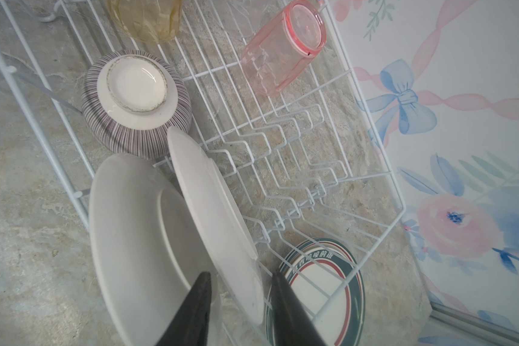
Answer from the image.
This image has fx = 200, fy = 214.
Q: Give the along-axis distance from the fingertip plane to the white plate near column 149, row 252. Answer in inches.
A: Roughly 0.8 inches.
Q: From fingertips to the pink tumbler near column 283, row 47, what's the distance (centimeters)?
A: The gap is 24.7 centimeters.
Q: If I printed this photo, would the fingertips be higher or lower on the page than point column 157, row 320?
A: In the photo, the fingertips appear higher than point column 157, row 320.
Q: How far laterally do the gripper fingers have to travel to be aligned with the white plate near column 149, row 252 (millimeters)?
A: 51 millimeters to the left or so.
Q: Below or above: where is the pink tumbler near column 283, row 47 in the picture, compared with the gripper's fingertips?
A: The pink tumbler near column 283, row 47 appears above the gripper's fingertips in the picture.
